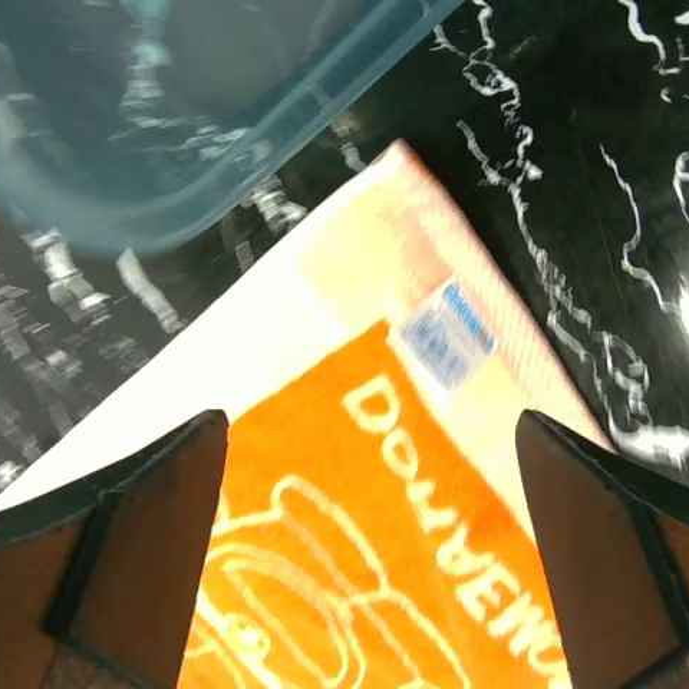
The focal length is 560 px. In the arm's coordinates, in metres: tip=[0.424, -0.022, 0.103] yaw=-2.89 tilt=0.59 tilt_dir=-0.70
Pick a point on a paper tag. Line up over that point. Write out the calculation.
Paper tag: pixel (450, 338)
Going straight down, the gripper lands at: (446, 325)
Gap right in the picture ≈ 0.002 m
Gap up in the picture ≈ -0.005 m
Picture right, in the arm's axes = (cos(yaw), sin(yaw)) = (cos(-2.89), sin(-2.89)) = (-0.969, -0.249)
Picture up, in the arm's axes = (-sin(yaw), cos(yaw)) = (0.249, -0.969)
Move = gap right × picture right + gap up × picture up = 0.002 × (-0.969, -0.249) + (-0.005) × (0.249, -0.969) = (-0.003, 0.004) m
Goal = tip + move = (0.424, -0.022) + (-0.003, 0.004) = (0.421, -0.018) m
Distance to move = √((-0.003)² + 0.004²) = 0.005 m
Already lined up (within 0.02 m)? 0.005 < 0.02, so yes
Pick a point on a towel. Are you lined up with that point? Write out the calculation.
Towel: pixel (373, 560)
Going straight down, the gripper lands at: (446, 325)
Gap right in the picture ≈ -0.037 m
Gap up in the picture ≈ -0.144 m
Picture right, in the arm's axes = (cos(yaw), sin(yaw)) = (cos(-2.89), sin(-2.89)) = (-0.969, -0.249)
Picture up, in the arm's axes = (-sin(yaw), cos(yaw)) = (0.249, -0.969)
Move = gap right × picture right + gap up × picture up = -0.037 × (-0.969, -0.249) + (-0.144) × (0.249, -0.969) = (0.000, 0.149) m
Goal = tip + move = (0.424, -0.022) + (0.000, 0.149) = (0.424, 0.127) m
Distance to move = √(0.000² + 0.149²) = 0.149 m
Lined up (within 0.02 m)? 0.149 ≥ 0.02, so no
